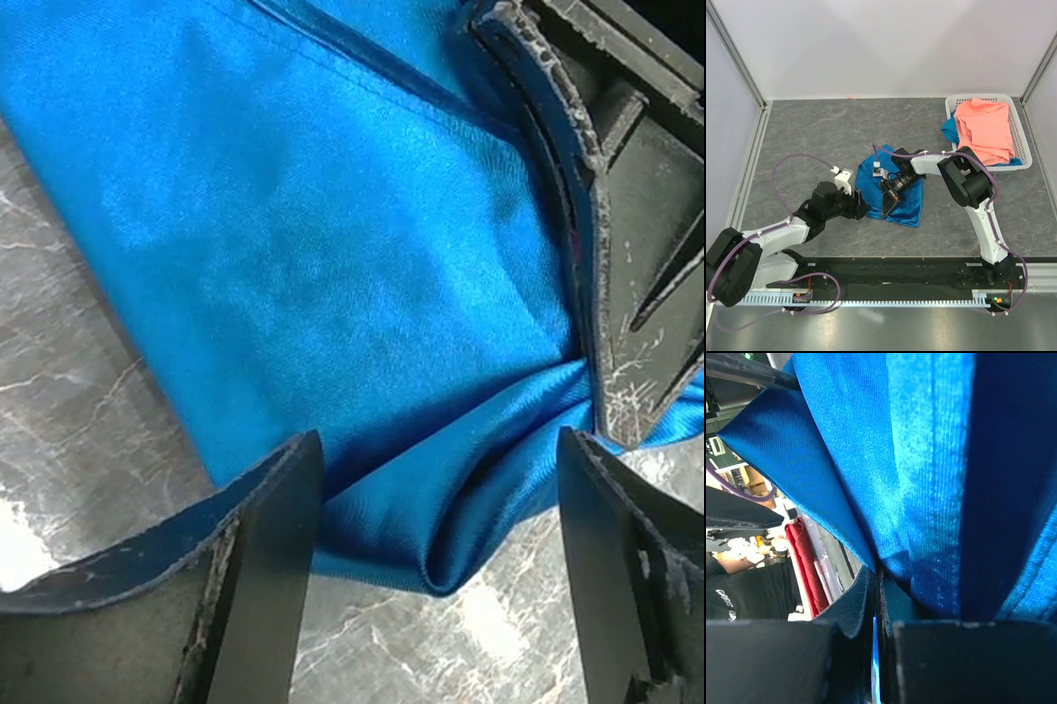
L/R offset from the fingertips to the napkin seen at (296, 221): 4 cm to the left
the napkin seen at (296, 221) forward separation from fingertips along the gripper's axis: 6 cm
